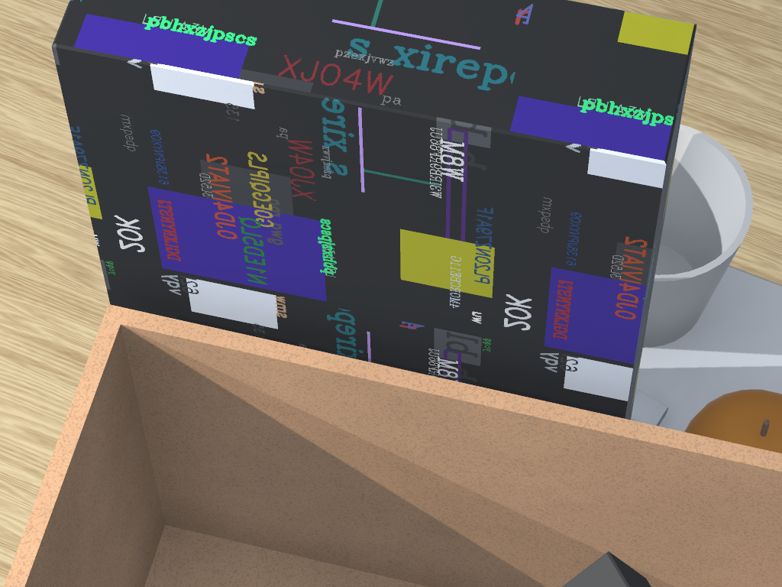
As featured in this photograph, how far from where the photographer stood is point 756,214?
78.31 inches

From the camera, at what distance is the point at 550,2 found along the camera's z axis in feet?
2.361

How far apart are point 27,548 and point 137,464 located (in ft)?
0.388

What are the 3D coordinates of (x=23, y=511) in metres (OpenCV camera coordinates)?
(-0.293, 0.174, 1.854)

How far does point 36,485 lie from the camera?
1866mm

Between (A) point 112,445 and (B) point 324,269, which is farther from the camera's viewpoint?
(A) point 112,445

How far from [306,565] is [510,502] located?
126mm

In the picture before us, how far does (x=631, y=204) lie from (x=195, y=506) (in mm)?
298

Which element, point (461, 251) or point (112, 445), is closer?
point (461, 251)

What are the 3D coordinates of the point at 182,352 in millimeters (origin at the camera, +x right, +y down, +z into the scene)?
(-74, 21, 828)

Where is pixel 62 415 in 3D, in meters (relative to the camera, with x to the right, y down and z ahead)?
(-0.268, 0.099, 1.898)

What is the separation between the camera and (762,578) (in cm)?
86.4

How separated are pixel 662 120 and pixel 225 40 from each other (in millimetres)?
135

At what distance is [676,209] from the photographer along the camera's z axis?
101.1 centimetres

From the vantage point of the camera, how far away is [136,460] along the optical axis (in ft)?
2.919

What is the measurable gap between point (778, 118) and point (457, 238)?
1.332 meters

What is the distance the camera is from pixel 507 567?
91.4 cm

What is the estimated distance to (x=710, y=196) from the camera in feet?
3.247

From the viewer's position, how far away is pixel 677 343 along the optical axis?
1.010 meters

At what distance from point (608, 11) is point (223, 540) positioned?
1.106 feet

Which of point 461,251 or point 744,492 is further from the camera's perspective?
point 744,492
